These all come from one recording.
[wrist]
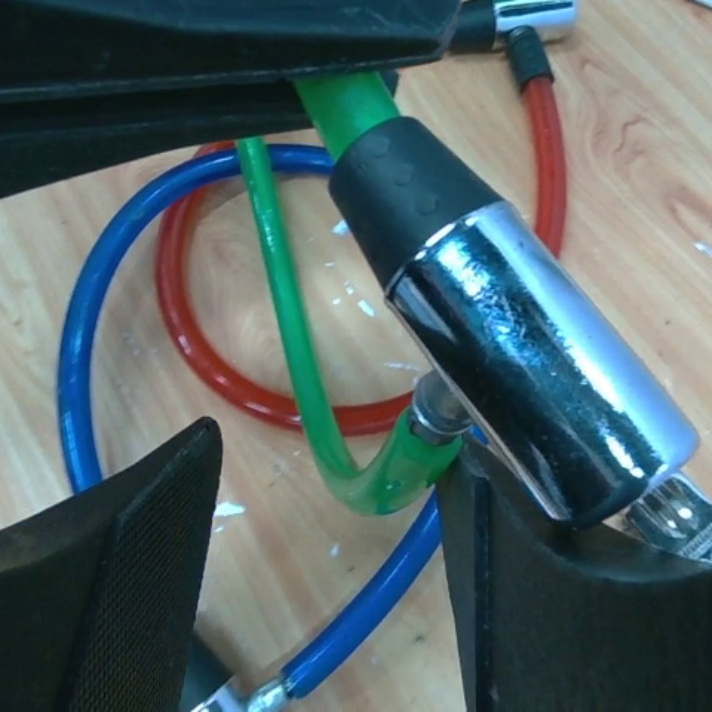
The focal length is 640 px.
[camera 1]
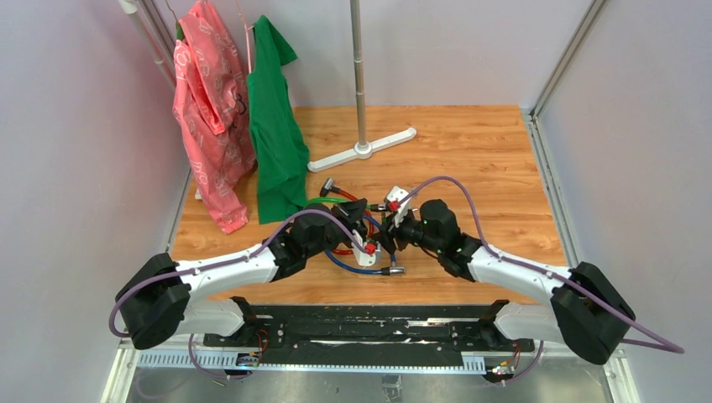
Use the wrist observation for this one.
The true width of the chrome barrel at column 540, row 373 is two centimetres.
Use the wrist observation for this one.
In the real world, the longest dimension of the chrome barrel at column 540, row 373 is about four centimetres.
